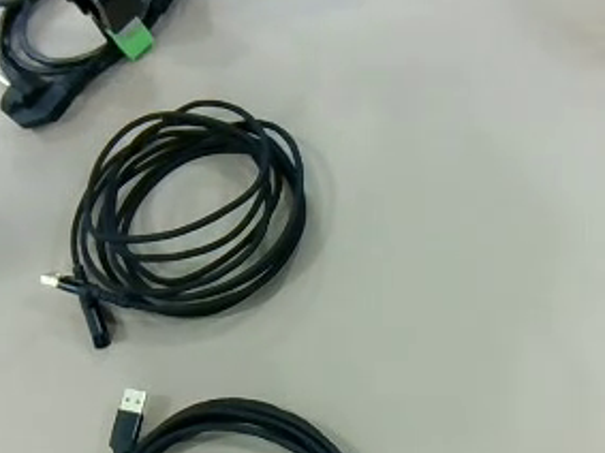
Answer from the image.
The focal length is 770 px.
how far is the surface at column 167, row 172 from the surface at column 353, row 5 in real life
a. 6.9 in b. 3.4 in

a

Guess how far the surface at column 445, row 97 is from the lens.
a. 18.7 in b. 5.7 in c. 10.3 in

a

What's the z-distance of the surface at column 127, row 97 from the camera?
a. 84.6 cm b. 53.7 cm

b

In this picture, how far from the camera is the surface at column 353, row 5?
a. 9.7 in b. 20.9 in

b

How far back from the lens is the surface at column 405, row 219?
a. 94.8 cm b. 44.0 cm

b

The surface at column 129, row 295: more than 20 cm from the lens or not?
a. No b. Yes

b

